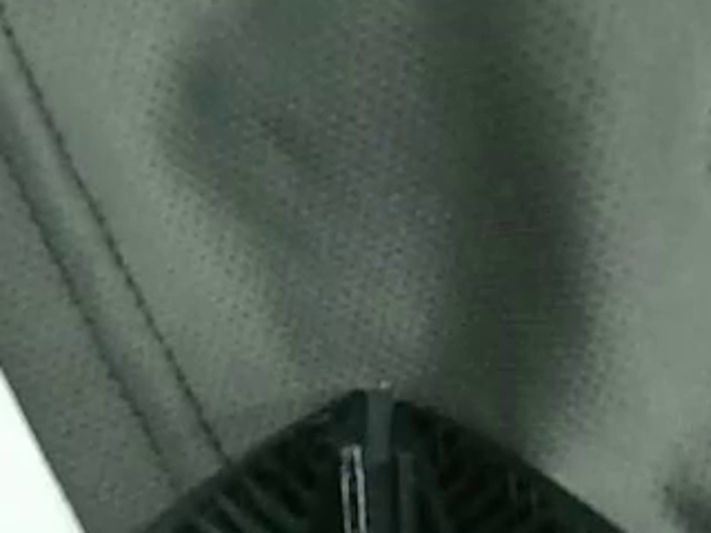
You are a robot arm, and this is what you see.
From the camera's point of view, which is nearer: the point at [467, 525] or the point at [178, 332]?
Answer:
The point at [467, 525] is in front.
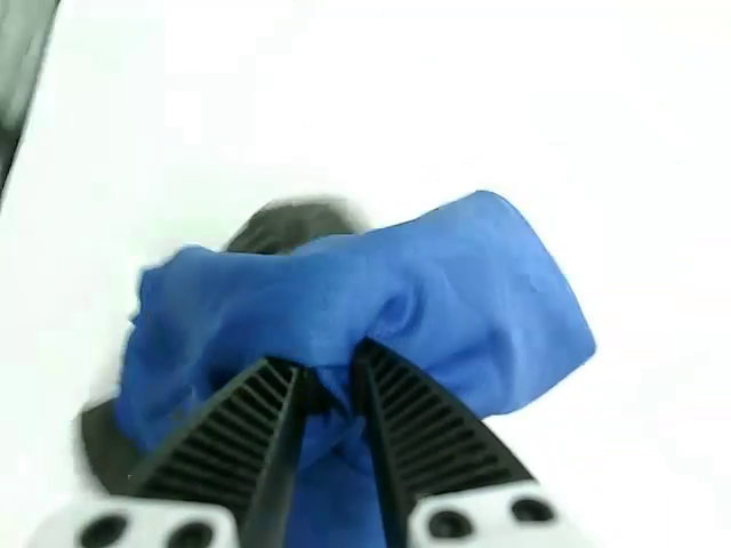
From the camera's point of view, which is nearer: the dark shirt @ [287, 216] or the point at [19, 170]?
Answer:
The dark shirt @ [287, 216] is in front.
